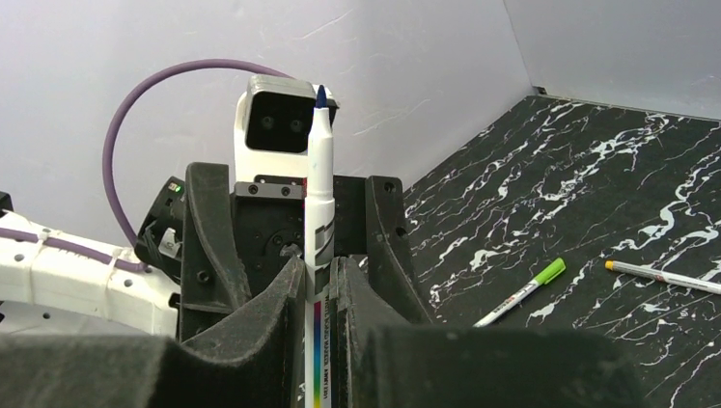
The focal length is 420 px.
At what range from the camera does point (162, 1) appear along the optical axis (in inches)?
23.14

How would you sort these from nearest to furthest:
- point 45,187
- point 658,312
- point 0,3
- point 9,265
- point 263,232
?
point 263,232 → point 9,265 → point 658,312 → point 0,3 → point 45,187

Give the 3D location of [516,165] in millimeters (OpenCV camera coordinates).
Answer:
(256, -63, 699)

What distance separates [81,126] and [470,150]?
0.650 m

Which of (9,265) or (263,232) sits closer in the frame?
(263,232)

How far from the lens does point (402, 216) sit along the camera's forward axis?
0.845ft

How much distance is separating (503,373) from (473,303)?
0.530m

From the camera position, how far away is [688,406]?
350mm

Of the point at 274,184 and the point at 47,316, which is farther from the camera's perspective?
the point at 47,316

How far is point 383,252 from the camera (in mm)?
236

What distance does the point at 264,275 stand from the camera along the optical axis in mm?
236

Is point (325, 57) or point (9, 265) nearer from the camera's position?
point (9, 265)

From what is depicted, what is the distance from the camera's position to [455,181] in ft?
2.465

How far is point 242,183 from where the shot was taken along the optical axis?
0.245 metres

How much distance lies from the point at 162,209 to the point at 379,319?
0.242m

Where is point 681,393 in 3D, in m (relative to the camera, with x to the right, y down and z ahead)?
(0.273, 0.161, 0.358)

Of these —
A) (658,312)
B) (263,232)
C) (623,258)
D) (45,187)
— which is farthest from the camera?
(45,187)

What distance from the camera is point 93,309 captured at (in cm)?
33.7

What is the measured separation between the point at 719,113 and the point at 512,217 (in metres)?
0.296

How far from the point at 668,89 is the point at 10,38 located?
36.04 inches

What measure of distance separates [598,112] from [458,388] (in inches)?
31.13

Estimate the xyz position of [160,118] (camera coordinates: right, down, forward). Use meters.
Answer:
(-0.309, -0.132, 0.635)

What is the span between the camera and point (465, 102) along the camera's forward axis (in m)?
0.837
